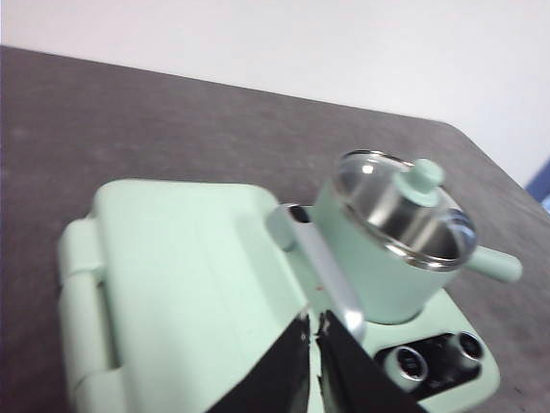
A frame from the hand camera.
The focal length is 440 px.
> Before I go further, how long is the lid (cm)?
around 15.0 centimeters
